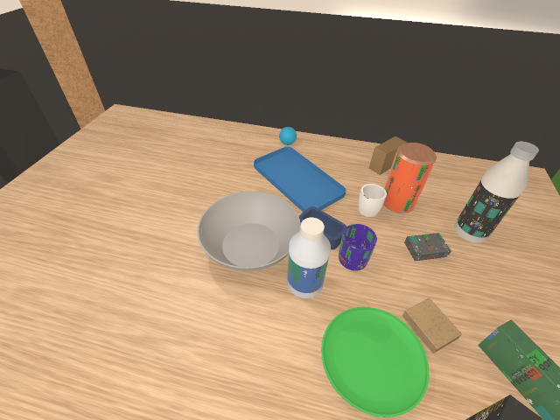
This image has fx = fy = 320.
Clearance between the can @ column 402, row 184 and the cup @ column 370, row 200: 11 mm
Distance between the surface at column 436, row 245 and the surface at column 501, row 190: 128 mm
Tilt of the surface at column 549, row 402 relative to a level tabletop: 90°
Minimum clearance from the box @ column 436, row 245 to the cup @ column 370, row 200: 71 mm
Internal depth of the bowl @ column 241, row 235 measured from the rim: 48 mm
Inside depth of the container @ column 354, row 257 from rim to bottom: 52 mm
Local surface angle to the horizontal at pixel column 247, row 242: 0°
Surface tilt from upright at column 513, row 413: 90°
